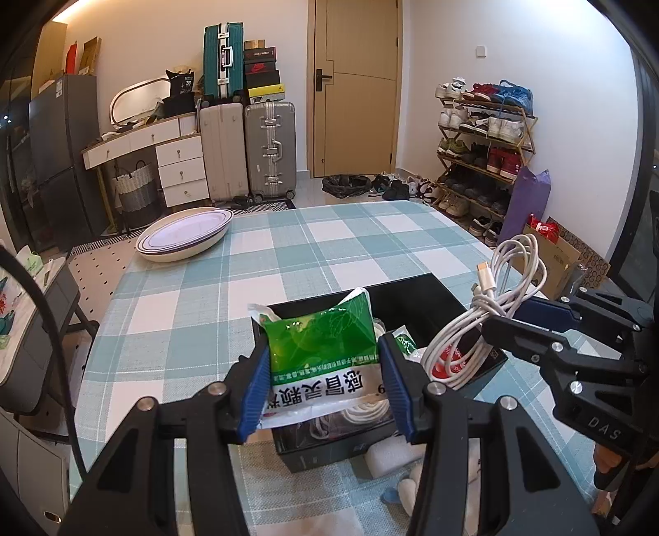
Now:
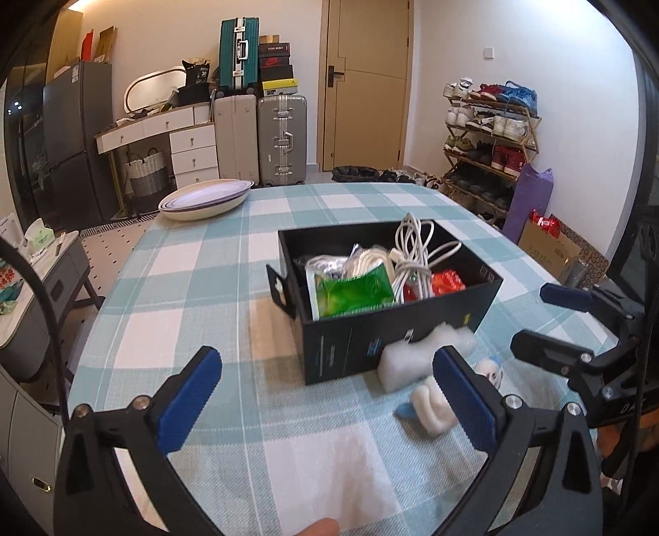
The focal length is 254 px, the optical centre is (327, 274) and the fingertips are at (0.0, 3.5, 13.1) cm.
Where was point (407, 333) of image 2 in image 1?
[395, 431]
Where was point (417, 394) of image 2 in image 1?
[403, 488]
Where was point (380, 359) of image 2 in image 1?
[366, 452]
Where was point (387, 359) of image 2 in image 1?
[374, 455]
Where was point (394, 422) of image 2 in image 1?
[381, 506]
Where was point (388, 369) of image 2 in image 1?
[374, 464]
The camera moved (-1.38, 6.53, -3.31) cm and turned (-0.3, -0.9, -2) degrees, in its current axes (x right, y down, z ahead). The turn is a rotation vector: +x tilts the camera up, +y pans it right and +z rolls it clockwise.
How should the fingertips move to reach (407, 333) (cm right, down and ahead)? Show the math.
Match in image 1: (395, 431)
Lens distortion: too large to triangulate
Depth ≈ 18.0 cm
Right of the camera ≈ 6.0 cm
Down from the camera ≈ 4.4 cm
From the fingertips = (right, down, depth) - fingertips = (6.0, 4.4, 18.0) - (0.0, 3.5, 13.1) = (6.0, 0.9, 4.9) cm
If I closed now, would that point be between the fingertips? no
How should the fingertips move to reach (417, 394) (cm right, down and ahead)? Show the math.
Match in image 1: (403, 488)
Lens distortion: too large to triangulate
Depth ≈ 15.7 cm
Right of the camera ≈ 6.4 cm
Down from the camera ≈ 8.5 cm
From the fingertips = (right, down, depth) - fingertips = (6.4, 8.5, 15.7) - (0.0, 3.5, 13.1) = (6.4, 5.0, 2.6) cm
If I closed now, would that point be between the fingertips? no
